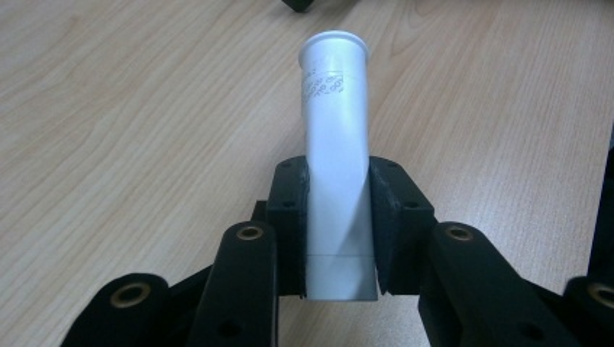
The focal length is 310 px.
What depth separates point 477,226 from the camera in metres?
0.148

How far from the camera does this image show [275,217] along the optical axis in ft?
0.253

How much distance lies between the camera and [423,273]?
0.077m

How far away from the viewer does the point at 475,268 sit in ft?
0.200

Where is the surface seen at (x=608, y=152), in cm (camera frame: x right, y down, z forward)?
(16.4, -1.1, 16.8)

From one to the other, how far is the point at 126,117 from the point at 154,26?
82 millimetres

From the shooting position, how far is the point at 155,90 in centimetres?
19.4

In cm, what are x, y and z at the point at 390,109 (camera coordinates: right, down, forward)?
(4.9, -3.7, 18.1)

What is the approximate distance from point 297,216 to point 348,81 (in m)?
0.050

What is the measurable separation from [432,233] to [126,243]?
0.454 feet

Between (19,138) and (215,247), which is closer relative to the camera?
(215,247)

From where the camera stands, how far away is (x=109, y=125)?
182mm

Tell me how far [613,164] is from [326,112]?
18.3 centimetres

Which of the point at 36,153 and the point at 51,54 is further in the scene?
the point at 51,54

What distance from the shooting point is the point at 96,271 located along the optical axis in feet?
0.468

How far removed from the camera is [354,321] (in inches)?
5.11

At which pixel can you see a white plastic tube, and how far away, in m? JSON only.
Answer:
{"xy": [333, 155], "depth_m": 0.096}

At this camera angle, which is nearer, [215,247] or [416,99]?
[215,247]
